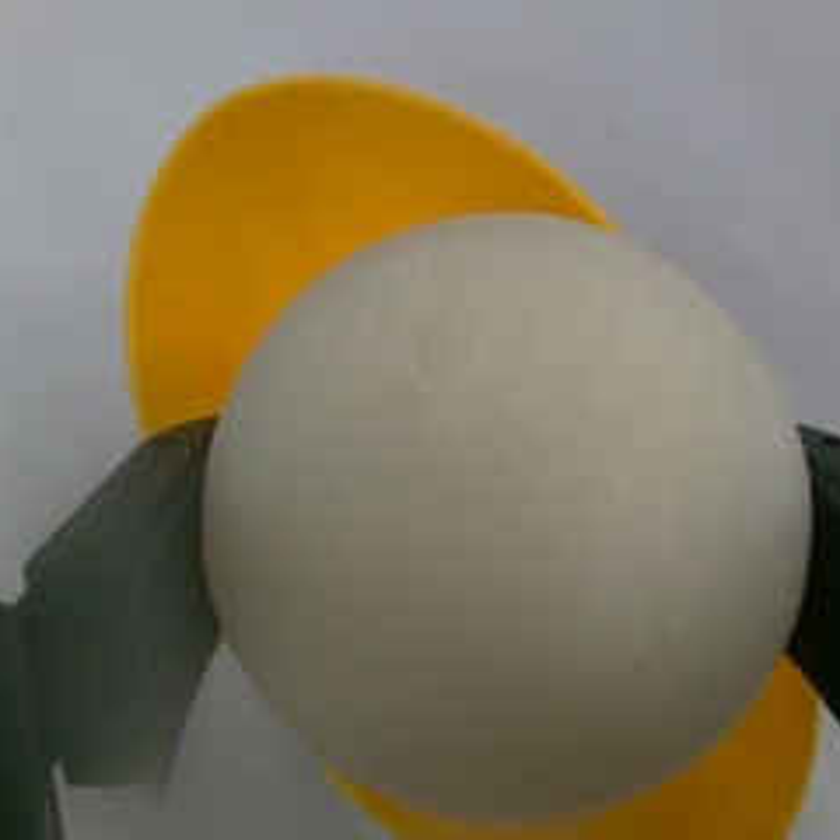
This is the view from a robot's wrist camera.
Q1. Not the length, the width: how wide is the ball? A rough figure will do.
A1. 6 centimeters

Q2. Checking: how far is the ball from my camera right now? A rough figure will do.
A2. 7 centimeters

